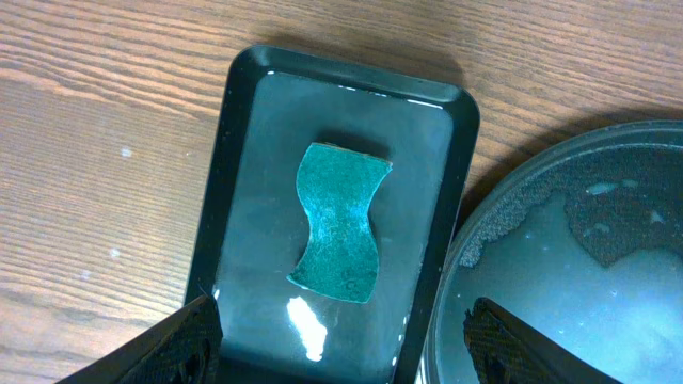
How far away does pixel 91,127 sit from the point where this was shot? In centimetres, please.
30.3 centimeters.

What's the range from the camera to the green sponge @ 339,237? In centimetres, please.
27.0 centimeters.

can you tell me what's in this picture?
a small green sponge-like piece with curved-in sides sits in a dark rectangular tray on a wooden surface, next to a big round dark container, with two black gripper fingers at the bottom.

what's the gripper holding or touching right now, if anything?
nothing, it looks empty

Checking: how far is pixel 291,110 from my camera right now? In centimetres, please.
29.1 centimeters.

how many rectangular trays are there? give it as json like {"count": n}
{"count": 1}

